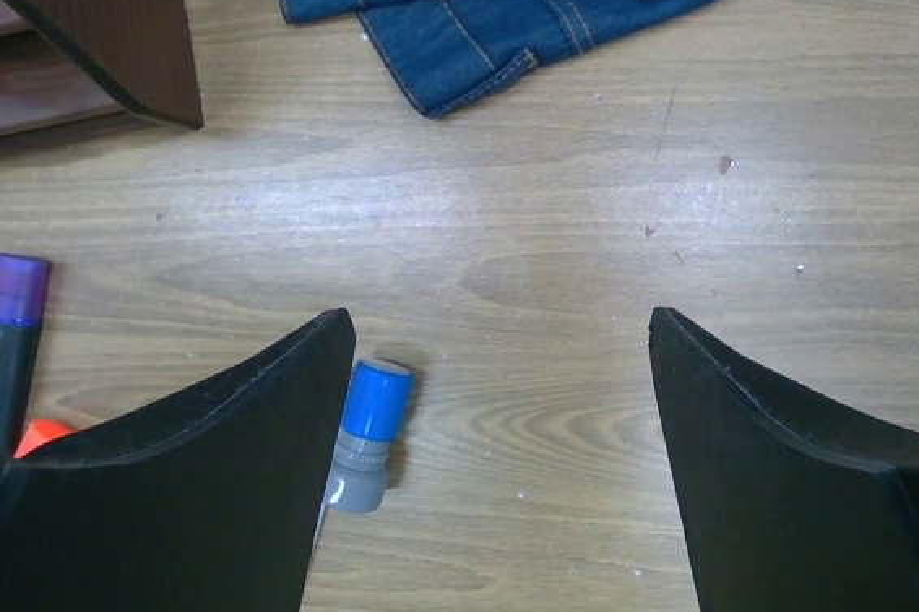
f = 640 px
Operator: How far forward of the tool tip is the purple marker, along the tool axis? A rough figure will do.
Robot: The purple marker is 111 millimeters ahead.
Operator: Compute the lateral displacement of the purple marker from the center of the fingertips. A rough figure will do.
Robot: Roughly 244 millimeters left.
